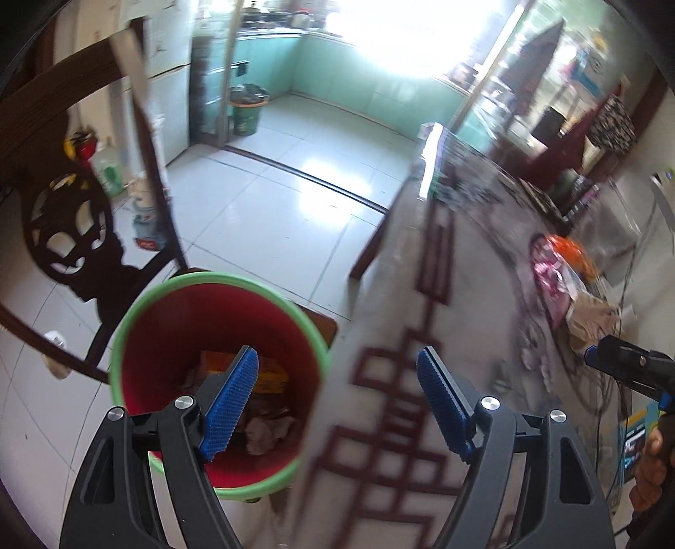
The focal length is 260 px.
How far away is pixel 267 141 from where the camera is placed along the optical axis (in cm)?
158.2

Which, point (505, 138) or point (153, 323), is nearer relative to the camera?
point (153, 323)

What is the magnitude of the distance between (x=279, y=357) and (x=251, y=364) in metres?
0.253

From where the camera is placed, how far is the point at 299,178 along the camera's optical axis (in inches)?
56.55

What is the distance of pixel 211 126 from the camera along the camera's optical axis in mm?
1337

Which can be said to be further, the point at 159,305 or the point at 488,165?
the point at 488,165

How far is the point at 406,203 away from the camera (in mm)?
352

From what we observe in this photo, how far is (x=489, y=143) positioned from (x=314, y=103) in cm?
194.5

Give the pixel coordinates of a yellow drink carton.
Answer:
(269, 374)

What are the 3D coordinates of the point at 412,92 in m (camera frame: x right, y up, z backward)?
(0.697, 1.800, -1.880)

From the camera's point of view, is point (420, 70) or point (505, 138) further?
point (420, 70)

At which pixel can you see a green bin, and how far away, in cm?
[247,112], 140.6 cm

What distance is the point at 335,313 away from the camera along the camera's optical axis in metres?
1.059

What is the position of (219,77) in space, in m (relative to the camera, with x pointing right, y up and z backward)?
(-0.704, 1.216, -1.043)

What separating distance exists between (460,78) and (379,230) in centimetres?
218.8

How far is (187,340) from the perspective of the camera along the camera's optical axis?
313mm

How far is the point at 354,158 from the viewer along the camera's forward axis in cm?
171.7

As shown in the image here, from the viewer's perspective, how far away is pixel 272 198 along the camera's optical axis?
1.299 m

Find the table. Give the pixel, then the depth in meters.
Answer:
[465,304], 0.261 meters

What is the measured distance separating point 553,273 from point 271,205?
124.8cm
